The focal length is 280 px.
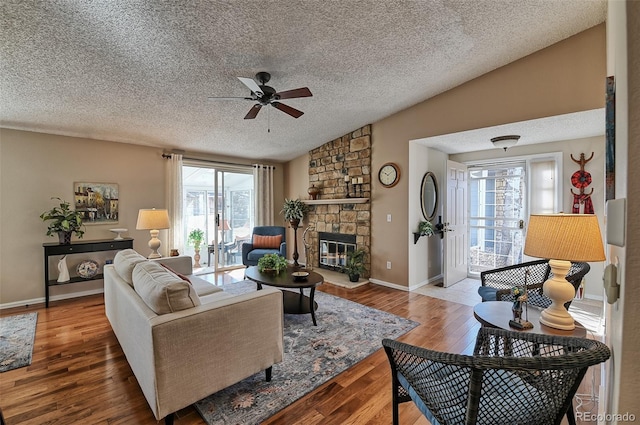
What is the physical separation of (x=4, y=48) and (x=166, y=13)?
4.66ft

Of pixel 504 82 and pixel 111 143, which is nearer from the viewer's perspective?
pixel 504 82

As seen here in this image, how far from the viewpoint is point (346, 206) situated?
5285mm

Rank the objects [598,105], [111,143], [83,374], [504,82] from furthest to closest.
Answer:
[111,143], [504,82], [598,105], [83,374]

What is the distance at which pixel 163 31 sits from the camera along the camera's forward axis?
2.28 meters

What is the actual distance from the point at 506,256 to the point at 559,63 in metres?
3.02

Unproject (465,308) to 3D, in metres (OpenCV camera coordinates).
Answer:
(1.85, 1.22, 3.58)

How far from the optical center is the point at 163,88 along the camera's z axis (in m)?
3.12

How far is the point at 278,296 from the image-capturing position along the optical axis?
2053mm

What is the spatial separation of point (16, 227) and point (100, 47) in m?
2.94

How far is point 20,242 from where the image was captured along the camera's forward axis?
371 cm

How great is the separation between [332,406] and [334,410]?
38 millimetres

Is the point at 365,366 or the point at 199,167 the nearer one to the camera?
the point at 365,366

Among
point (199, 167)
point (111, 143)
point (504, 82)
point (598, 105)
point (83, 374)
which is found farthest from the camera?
point (199, 167)

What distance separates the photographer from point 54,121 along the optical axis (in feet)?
11.7

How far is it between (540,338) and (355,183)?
12.7ft

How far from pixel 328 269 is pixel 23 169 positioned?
481cm

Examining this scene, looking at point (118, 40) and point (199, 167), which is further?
point (199, 167)

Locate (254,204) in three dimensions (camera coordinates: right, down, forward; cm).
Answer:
(-144, -18, 618)

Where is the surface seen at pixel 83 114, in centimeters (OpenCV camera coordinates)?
(-291, -121, 346)

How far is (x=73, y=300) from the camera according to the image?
3.96 metres

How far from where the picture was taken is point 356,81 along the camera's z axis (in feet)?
11.1

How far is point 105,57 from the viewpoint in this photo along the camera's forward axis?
2525 millimetres
